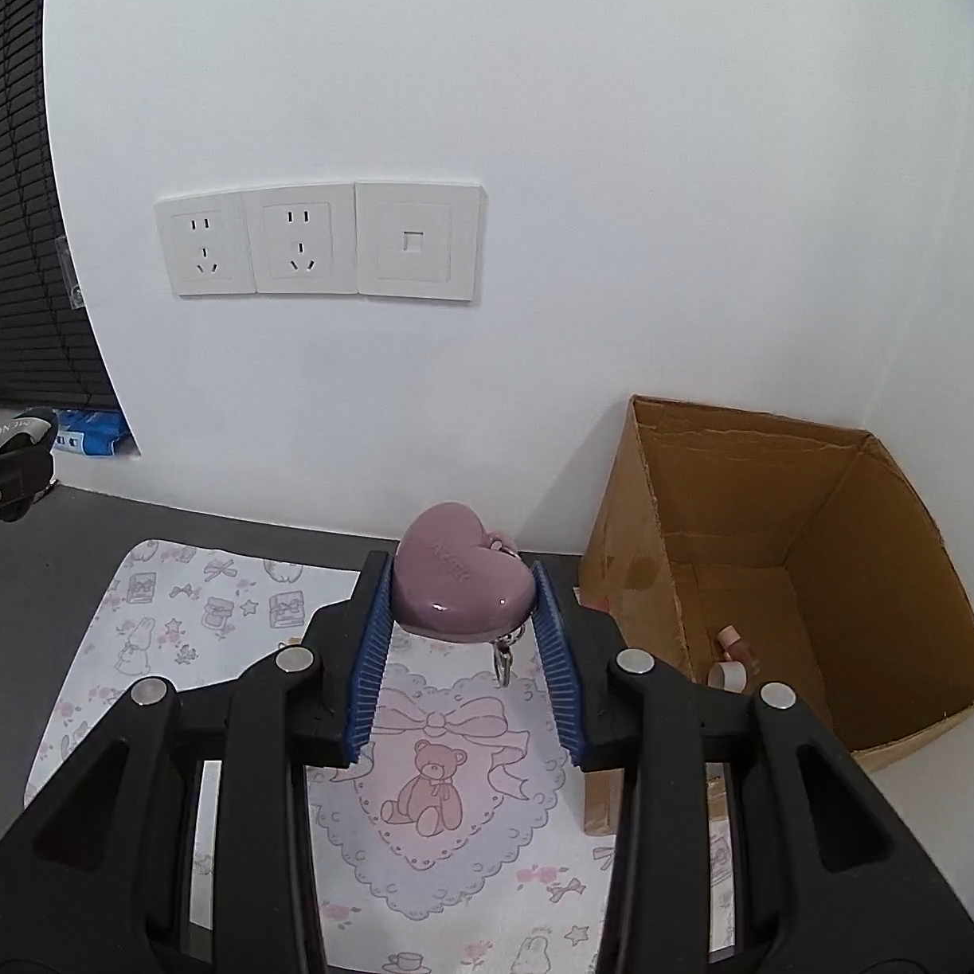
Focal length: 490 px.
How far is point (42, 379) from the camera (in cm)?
48.3
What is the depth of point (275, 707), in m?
0.065
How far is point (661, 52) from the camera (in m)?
0.213
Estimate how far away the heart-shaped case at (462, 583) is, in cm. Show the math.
True size ≈ 3.8 cm
Edges: (397, 547), (527, 620)
Size in the image = √((527 - 397)² + (620 - 547)²) = 149 px
Distance = focal length × true size / size in the image = 490 × 3.8 / 149 = 12.5 cm
